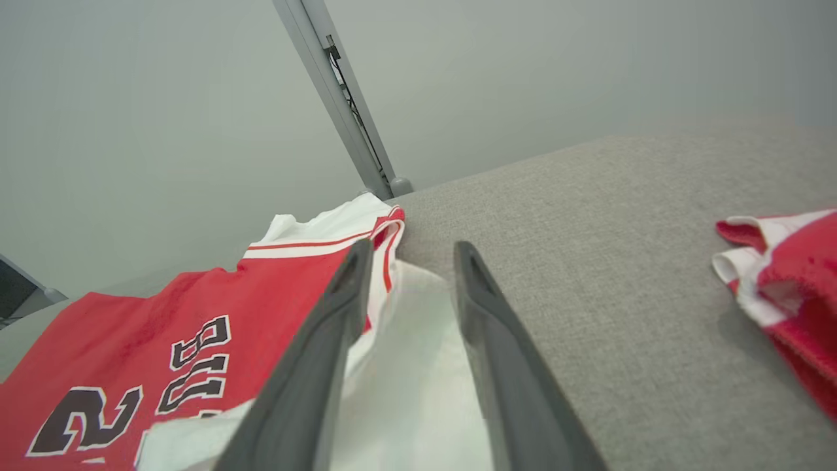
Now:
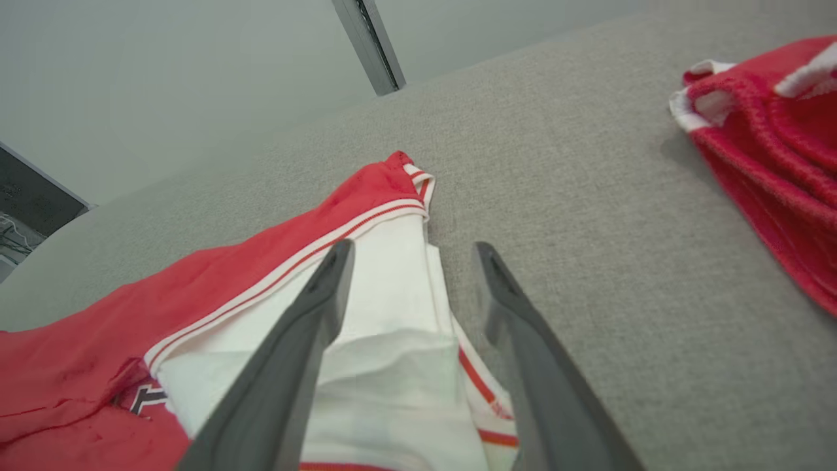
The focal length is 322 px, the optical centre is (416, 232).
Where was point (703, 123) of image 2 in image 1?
[778, 314]
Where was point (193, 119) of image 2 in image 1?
[171, 207]
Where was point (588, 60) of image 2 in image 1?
[599, 190]
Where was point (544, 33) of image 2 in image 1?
[529, 132]
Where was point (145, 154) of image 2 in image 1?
[115, 240]
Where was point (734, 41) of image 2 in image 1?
[754, 177]
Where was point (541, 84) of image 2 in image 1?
[552, 216]
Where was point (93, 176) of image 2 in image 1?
[56, 260]
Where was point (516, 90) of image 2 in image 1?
[526, 222]
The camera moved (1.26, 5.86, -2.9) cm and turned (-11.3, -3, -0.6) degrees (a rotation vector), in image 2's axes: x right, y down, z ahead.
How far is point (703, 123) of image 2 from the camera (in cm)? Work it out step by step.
Same point in image 1: (778, 314)
Lens distortion: too large to triangulate
Depth ~ 13.7 cm
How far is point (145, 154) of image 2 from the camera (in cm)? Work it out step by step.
Same point in image 1: (115, 240)
Lens distortion: too large to triangulate
Depth ~ 76.5 cm
